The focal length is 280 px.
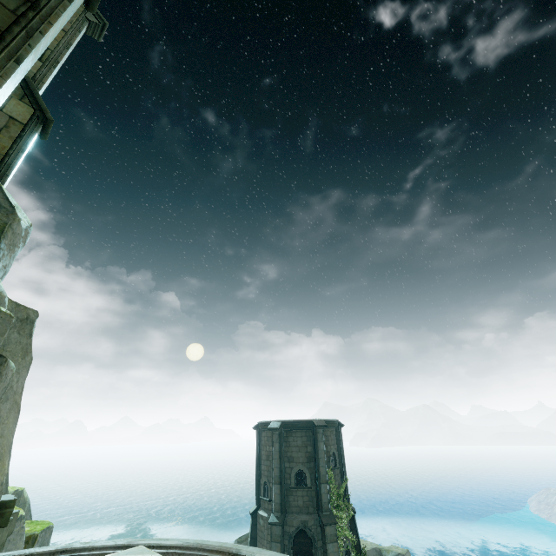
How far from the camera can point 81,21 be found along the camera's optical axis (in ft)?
33.9

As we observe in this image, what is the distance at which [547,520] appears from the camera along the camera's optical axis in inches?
1838

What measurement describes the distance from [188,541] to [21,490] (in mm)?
10493

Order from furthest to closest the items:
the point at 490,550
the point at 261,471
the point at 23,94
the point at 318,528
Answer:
the point at 490,550 > the point at 261,471 > the point at 318,528 > the point at 23,94

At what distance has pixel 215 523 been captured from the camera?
7850cm

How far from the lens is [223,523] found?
260 feet

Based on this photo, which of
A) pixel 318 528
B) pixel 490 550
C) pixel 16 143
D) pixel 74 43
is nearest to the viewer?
pixel 16 143

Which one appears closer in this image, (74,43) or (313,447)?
(74,43)

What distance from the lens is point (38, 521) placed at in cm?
934

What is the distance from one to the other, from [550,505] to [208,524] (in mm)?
78600

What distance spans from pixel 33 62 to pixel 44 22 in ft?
2.06

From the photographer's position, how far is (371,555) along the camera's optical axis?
22.7m

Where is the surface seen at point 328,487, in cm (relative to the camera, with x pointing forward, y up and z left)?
(1936, -1461, -354)

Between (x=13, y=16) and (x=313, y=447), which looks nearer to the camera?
(x=13, y=16)

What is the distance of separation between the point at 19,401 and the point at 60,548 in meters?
5.44

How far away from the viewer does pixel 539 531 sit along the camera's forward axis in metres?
45.3

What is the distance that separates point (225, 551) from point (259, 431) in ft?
72.6

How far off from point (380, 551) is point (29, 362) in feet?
99.5

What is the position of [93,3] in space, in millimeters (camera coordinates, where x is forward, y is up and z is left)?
(5934, 5850, 3940)

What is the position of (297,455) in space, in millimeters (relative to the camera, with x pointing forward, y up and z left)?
(20125, -12861, -1415)

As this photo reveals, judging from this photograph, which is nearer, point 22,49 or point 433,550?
point 22,49

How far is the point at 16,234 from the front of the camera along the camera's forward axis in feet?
20.9

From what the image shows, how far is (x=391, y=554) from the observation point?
74.5 feet
